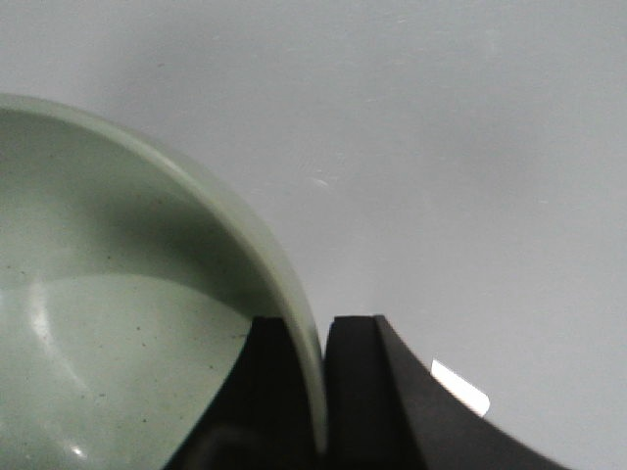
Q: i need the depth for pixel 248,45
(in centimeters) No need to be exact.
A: 23 centimetres
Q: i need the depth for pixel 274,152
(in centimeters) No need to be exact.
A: 23 centimetres
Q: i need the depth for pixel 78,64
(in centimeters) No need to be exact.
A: 24 centimetres
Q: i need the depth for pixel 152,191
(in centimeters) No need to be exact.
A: 14 centimetres
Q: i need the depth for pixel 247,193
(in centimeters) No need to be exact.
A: 23 centimetres
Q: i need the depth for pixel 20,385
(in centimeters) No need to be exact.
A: 15 centimetres
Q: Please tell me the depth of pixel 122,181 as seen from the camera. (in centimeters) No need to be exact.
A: 14 centimetres
